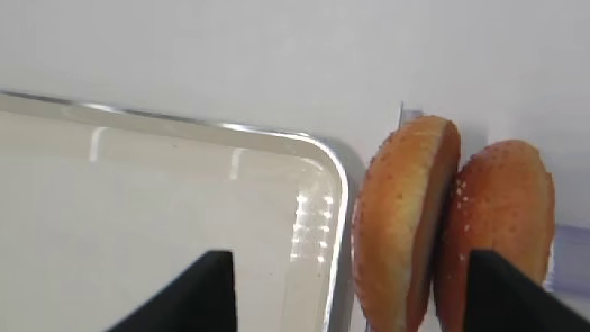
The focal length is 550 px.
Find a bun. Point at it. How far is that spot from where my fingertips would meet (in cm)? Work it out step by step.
Where the fingertips would meet: at (349, 285), depth ~ 12.2 cm
Bun: at (409, 176), depth ~ 18.7 cm
Ahead = object depth - fingertip depth = 18.7 - 12.2 = 6.5 cm
Right of the fingertips ~ 2.0 cm
Down from the fingertips ~ -2.4 cm
Distance = sqrt(ahead**2 + right**2 + down**2) = sqrt(6.5**2 + 2.0**2 + (-2.4)**2) = 7.2 cm
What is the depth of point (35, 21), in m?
0.34
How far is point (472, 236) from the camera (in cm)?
20.0
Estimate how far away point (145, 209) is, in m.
0.32
